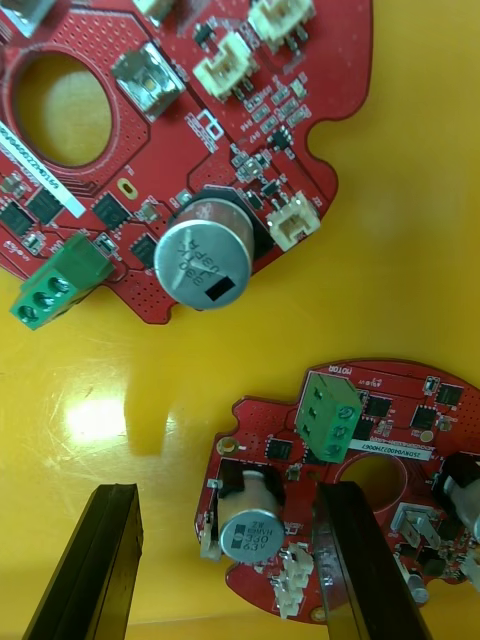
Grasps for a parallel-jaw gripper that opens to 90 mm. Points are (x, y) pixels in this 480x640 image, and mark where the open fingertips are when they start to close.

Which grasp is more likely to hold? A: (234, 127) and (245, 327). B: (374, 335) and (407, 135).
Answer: A

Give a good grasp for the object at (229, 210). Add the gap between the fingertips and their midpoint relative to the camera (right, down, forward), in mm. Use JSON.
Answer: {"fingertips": [[238, 327], [241, 131]], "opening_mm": 38, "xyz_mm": [2, -13, 74]}

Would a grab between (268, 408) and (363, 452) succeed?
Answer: Yes

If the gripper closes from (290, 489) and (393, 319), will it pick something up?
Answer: No

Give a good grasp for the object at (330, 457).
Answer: [[270, 402], [391, 433]]

